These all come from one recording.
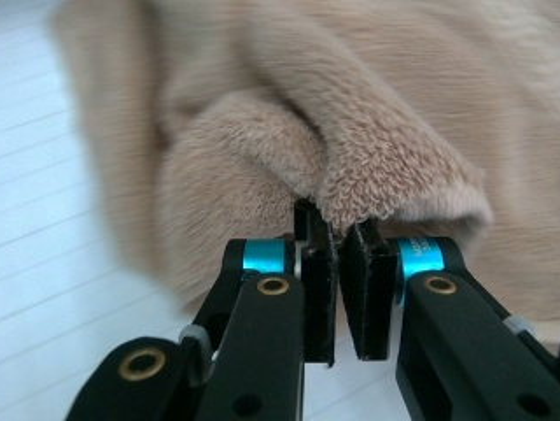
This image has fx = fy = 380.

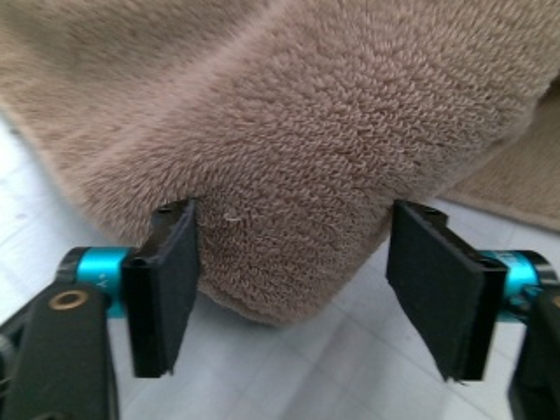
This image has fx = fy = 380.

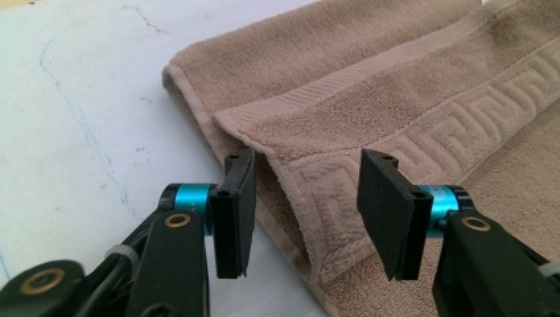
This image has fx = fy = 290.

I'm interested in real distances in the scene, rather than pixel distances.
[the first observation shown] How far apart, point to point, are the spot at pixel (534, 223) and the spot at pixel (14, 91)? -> 32 cm.
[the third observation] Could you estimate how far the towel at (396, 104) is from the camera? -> 18 cm.
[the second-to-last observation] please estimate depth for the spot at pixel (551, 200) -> 16 cm.
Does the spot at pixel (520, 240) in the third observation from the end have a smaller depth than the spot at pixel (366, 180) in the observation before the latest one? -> No.
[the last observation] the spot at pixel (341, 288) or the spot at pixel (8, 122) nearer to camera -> The spot at pixel (341, 288).
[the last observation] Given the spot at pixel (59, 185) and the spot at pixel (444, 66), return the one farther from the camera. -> The spot at pixel (444, 66).
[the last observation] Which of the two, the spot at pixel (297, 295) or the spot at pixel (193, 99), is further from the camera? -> The spot at pixel (193, 99).
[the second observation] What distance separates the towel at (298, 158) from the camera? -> 9 cm.
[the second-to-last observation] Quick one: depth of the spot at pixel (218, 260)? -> 10 cm.
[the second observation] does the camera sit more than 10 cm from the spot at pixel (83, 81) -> Yes.
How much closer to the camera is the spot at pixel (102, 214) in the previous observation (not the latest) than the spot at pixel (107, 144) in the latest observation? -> 6 cm.
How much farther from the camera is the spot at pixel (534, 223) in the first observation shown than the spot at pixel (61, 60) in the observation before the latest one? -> 3 cm.
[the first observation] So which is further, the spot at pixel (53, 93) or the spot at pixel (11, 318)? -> The spot at pixel (53, 93).
